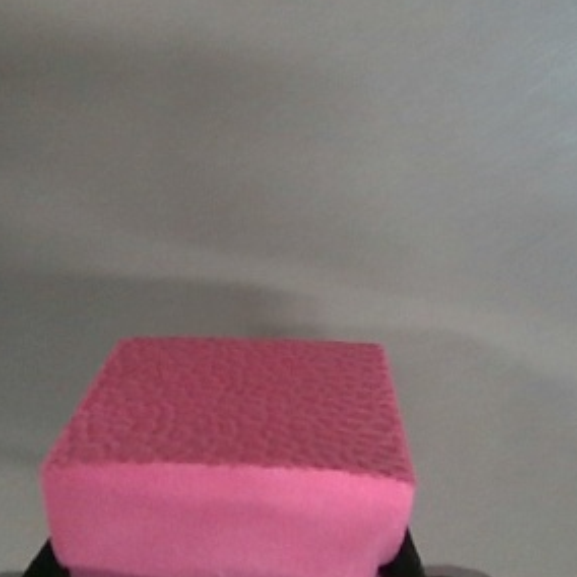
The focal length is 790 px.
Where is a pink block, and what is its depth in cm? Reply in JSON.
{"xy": [230, 478], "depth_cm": 12.4}
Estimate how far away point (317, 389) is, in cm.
15.2
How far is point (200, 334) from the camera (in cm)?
23.0
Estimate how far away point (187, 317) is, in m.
0.23
